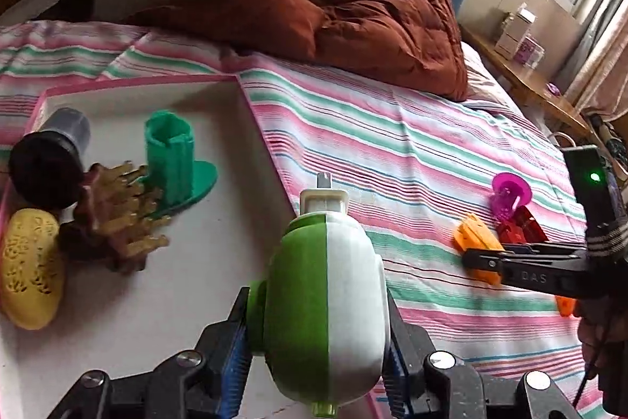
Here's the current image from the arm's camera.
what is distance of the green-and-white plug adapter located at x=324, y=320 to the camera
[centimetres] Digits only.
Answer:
8.4
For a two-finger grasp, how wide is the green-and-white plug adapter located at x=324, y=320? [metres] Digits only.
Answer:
0.040
